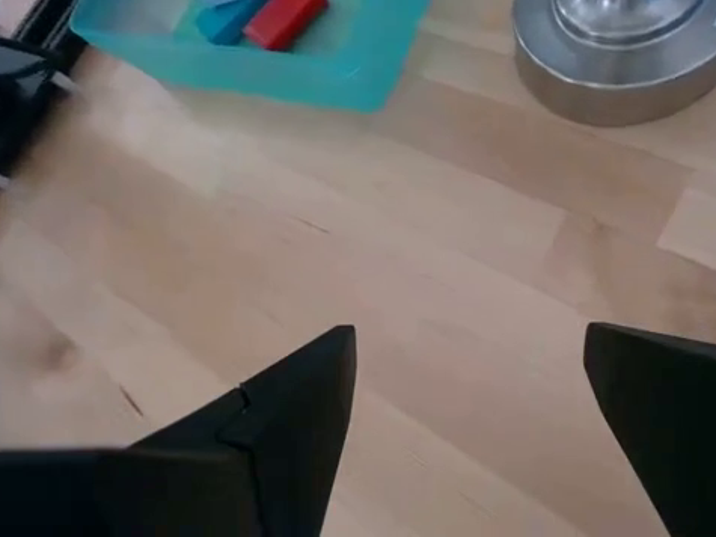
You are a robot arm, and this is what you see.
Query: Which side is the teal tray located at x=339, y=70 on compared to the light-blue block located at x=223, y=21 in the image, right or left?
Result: right
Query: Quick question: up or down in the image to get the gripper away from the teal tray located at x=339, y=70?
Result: down
